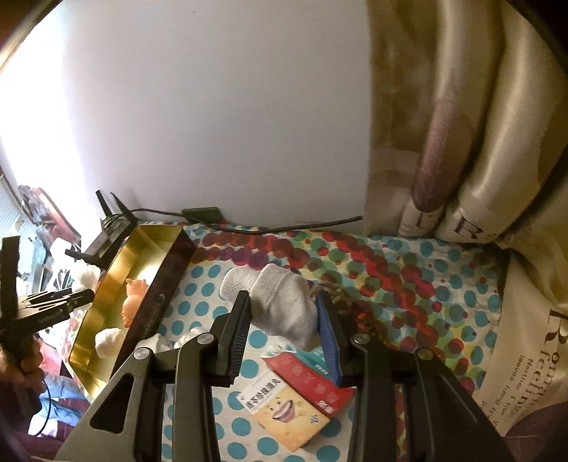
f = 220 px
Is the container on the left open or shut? The container is open.
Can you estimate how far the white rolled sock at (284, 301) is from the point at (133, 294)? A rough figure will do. It's about 29 centimeters.
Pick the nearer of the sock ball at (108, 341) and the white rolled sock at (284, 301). I'd say the white rolled sock.
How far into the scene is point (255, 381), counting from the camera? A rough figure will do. Approximately 20 centimeters.
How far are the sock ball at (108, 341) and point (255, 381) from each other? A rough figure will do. roughly 23 centimeters
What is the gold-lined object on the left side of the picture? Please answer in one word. Box
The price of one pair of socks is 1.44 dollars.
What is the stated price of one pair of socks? 1.44 dollars
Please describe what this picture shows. A dark two-fingered gripper is positioned around a pale, crumpled fabric item above a surface with a colourful dotted pattern, with a gold-coloured open box to the left and printed beige fabric hanging on the right.
